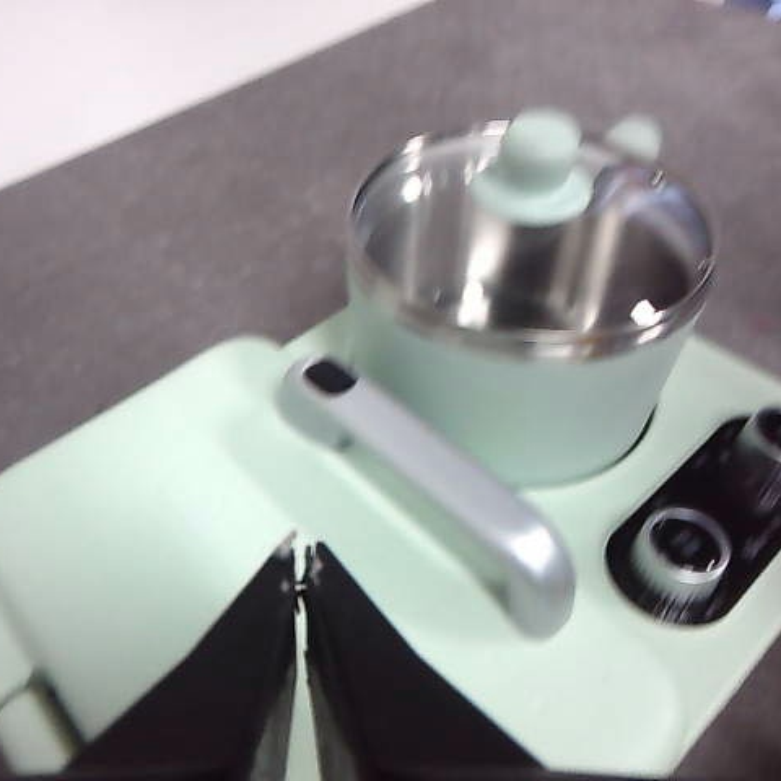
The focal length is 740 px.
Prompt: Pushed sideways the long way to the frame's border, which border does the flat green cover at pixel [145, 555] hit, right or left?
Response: right

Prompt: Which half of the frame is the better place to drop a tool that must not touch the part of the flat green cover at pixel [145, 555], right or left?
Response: right

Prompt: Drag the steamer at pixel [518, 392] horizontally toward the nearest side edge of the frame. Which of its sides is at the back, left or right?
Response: left

